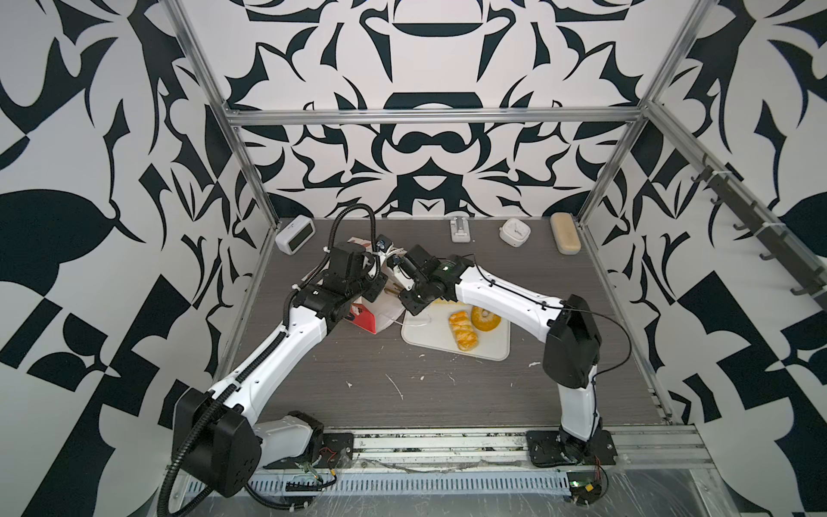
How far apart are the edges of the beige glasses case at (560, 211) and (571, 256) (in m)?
0.187
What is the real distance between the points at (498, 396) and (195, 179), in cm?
95.9
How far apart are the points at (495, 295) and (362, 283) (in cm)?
27.5
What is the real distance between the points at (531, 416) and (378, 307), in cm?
48.0
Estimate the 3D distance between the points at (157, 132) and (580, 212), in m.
1.319
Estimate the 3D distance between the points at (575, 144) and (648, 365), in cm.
69.4
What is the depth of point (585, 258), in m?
1.142
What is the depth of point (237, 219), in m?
1.046
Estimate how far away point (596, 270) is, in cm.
111.7
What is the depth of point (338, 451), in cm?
74.3
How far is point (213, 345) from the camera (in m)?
0.909
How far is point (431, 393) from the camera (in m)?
0.836
